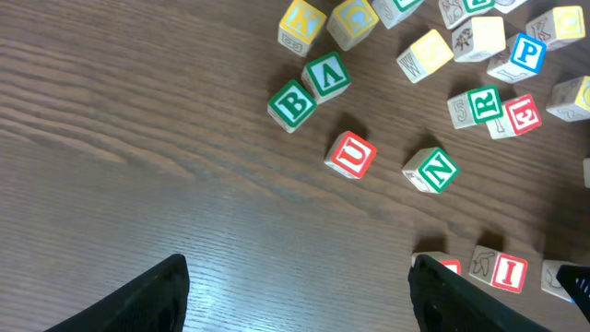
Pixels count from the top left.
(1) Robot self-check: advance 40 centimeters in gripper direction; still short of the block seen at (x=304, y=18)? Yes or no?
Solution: No.
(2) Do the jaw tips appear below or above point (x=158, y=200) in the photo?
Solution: Below.
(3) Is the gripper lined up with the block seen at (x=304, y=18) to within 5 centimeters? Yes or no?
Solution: No.
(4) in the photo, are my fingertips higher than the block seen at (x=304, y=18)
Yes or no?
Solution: No.
